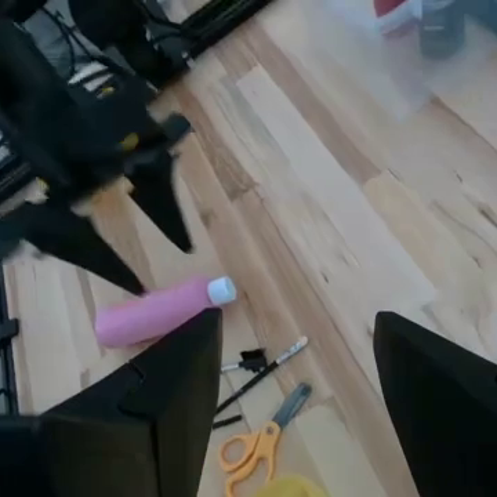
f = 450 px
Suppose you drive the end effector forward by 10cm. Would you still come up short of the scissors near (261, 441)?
Yes
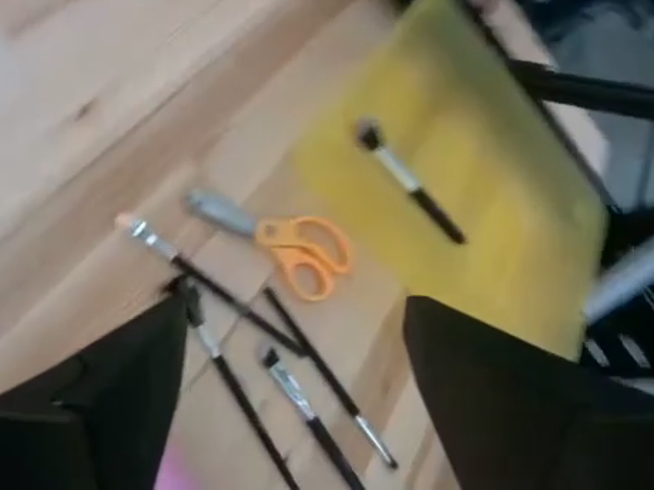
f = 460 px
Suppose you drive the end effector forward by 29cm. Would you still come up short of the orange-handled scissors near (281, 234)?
No
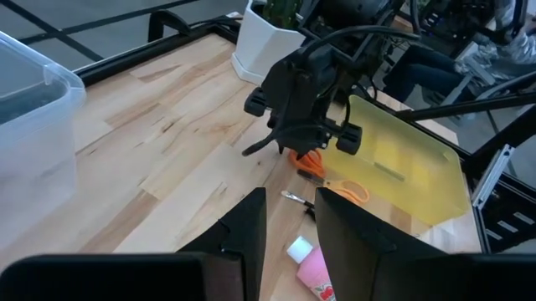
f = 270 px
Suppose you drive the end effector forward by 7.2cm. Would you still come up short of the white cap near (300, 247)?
Yes
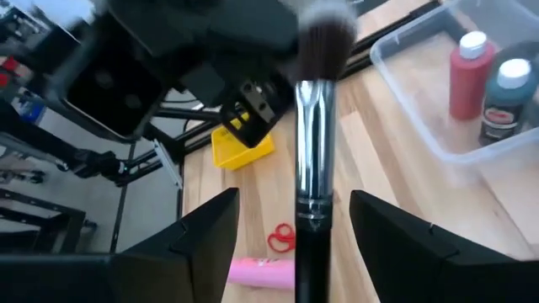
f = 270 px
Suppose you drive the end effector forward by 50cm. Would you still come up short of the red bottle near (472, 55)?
No
